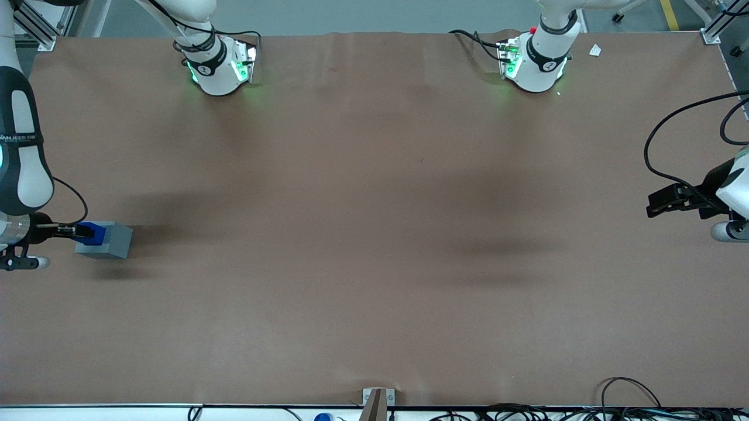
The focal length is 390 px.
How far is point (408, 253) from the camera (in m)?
1.096
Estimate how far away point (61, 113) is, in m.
1.286
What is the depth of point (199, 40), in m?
1.090
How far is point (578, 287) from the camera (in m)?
1.050
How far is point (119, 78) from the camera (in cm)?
133.4
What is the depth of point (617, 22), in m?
2.424
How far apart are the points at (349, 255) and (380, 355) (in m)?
0.280
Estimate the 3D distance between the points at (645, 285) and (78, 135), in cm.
176.6
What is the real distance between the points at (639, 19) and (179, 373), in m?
3.091
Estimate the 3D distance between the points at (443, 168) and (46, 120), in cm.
130.6
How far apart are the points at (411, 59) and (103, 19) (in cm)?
237.3
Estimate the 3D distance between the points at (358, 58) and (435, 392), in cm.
106.9
